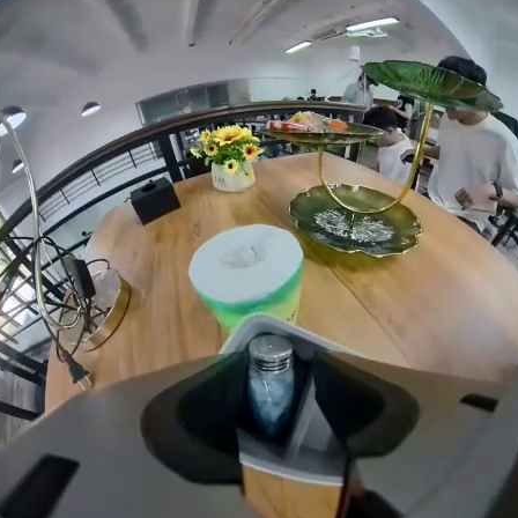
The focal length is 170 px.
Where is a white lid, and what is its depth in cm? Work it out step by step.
Position in the image: (245, 279)
Opposite edges: (190, 280), (301, 248)
Size in the image = √((301 − 190)² + (280 − 248)²) = 116 px
Actual size ≈ 9.3 cm
Distance = focal length × actual size / size in the image = 170 × 9.3 / 116 = 13.6 cm
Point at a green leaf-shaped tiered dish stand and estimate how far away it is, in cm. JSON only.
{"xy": [354, 220], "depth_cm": 31.9}
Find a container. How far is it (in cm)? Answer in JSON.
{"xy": [248, 326], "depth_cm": 12.1}
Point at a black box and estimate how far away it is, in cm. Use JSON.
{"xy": [154, 200], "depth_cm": 37.8}
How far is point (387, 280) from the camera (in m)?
0.24
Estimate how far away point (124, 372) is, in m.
0.17
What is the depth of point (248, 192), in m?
0.46
